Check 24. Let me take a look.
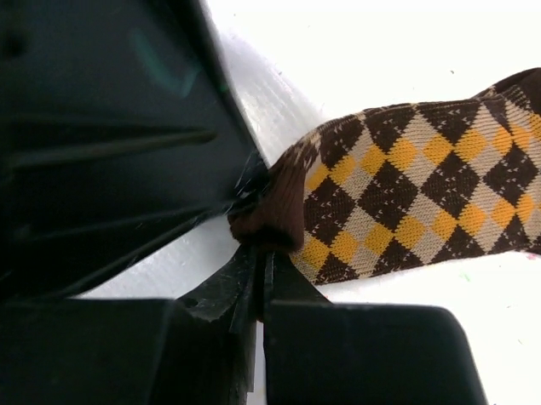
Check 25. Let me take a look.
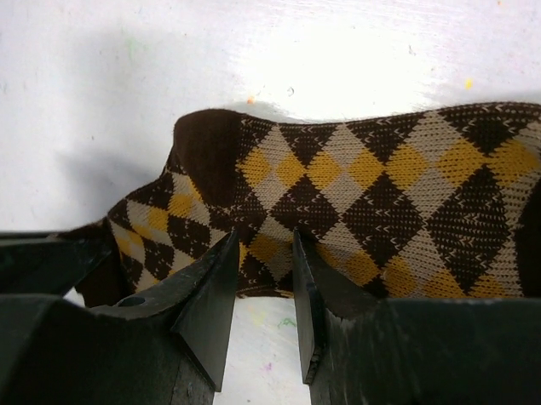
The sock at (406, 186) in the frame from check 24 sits 6.0in from the camera.
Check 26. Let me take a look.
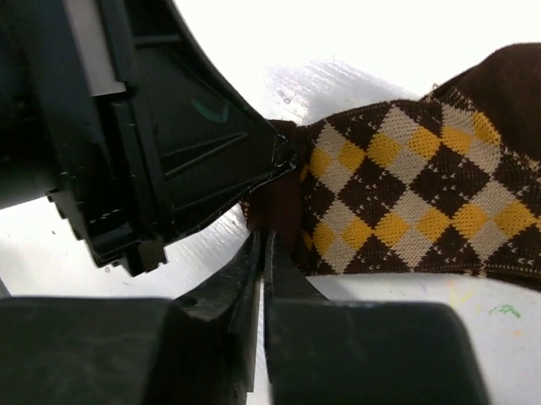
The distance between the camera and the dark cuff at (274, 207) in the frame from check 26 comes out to 6.3in.
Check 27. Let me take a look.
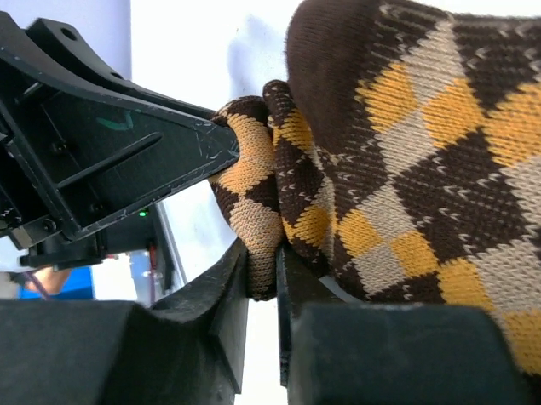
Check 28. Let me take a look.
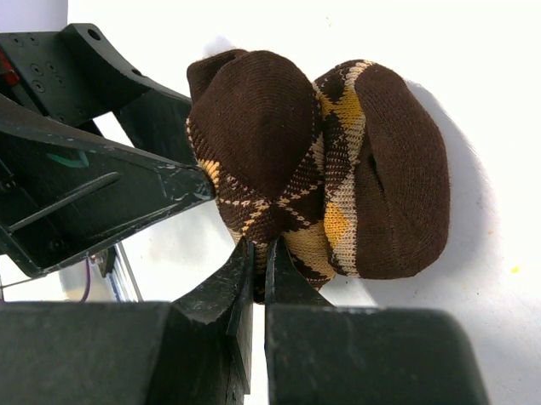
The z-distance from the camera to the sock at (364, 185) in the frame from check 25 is 4.9in.
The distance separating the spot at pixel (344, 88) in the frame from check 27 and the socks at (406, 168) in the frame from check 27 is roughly 1.1in.
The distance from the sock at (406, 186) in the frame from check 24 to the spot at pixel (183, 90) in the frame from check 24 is 4.6in.
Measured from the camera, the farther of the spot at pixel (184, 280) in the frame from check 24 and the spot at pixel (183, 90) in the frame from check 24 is the spot at pixel (184, 280) in the frame from check 24.
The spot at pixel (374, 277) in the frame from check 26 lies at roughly 6.1in from the camera.
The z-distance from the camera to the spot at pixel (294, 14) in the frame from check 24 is 6.3in.
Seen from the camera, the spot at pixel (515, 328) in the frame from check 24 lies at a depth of 6.7in.
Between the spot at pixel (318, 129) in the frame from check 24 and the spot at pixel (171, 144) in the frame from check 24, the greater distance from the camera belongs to the spot at pixel (318, 129) in the frame from check 24.
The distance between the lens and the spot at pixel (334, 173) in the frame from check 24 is 6.0in.
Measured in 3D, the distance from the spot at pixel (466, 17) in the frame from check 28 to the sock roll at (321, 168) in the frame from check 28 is 2.6in.
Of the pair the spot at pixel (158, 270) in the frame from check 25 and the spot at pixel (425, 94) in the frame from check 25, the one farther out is the spot at pixel (158, 270) in the frame from check 25.
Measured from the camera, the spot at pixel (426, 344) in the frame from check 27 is 1.2in away.
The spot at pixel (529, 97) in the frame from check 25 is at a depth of 4.0in.
